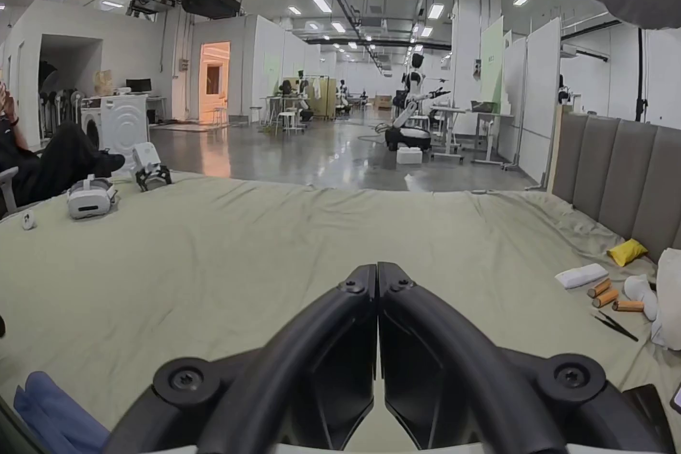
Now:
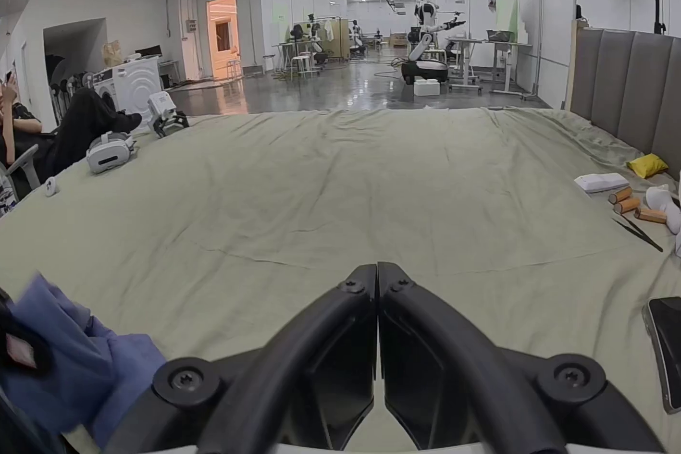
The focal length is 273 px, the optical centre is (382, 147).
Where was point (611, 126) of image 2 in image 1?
[592, 209]
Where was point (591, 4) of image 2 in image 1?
[573, 73]
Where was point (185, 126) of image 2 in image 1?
[167, 181]
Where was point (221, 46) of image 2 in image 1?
[210, 90]
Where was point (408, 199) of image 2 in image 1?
hidden
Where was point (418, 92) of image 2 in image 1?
[401, 159]
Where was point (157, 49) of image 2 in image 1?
[148, 83]
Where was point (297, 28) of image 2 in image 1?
[286, 83]
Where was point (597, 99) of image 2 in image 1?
[579, 183]
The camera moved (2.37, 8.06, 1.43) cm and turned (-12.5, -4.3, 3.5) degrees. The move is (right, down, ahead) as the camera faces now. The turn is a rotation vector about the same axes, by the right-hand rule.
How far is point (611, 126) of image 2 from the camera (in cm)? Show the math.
In image 1: (592, 209)
Lens distortion: too large to triangulate
Depth ≈ 69.1 cm
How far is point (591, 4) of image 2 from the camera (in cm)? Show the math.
In image 1: (573, 73)
Lens distortion: too large to triangulate
Depth ≈ 562.4 cm
